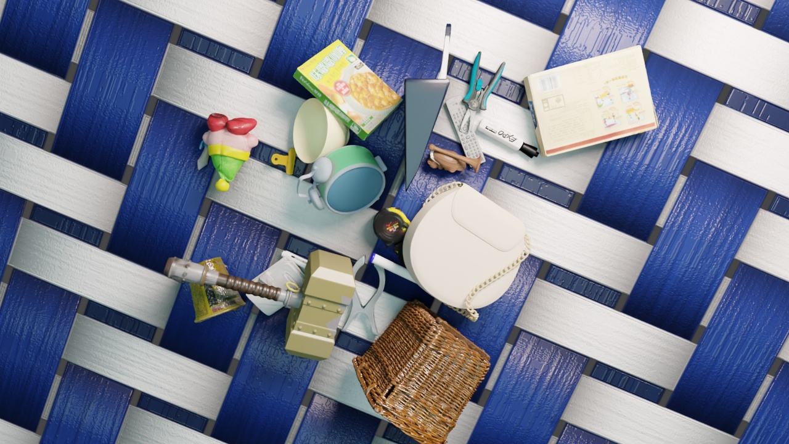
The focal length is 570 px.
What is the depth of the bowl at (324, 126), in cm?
105.4
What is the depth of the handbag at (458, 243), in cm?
104.5
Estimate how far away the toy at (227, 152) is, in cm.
106.7
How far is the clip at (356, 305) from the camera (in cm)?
112.4
